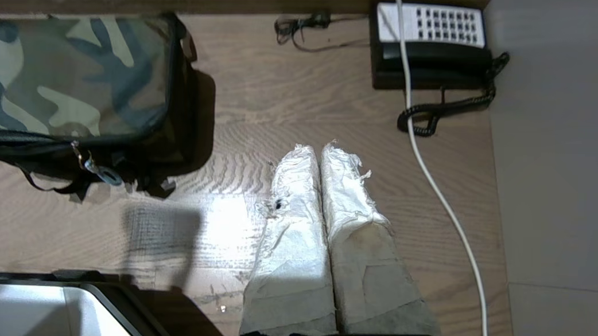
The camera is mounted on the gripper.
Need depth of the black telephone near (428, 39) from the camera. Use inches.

Depth: 26.9 inches.

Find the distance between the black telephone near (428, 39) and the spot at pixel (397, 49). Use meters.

That's roughly 0.071 meters.

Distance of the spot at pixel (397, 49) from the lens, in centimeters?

Depth: 66.0 centimeters.

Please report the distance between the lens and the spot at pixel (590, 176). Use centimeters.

Depth: 46.0 centimeters.

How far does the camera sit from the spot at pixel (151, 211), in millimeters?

651 millimeters or so.

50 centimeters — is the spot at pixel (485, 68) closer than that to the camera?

No

